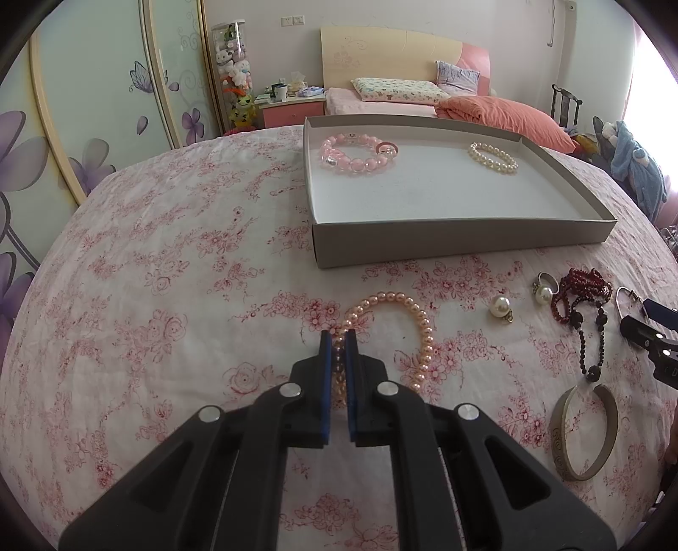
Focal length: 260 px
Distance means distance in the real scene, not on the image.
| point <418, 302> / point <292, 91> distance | 202.2 cm |
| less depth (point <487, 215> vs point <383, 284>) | point <383, 284> |
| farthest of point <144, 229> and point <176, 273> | point <144, 229> |
